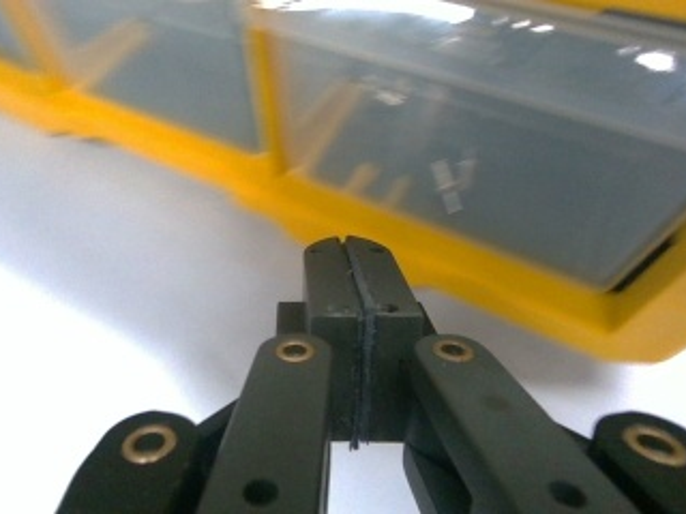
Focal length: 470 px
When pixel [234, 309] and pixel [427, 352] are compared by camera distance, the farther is pixel [234, 309].
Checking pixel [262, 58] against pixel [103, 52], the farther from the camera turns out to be pixel [103, 52].
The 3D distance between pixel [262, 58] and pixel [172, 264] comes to 0.09 m.
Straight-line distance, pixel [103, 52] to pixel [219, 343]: 0.12 m.
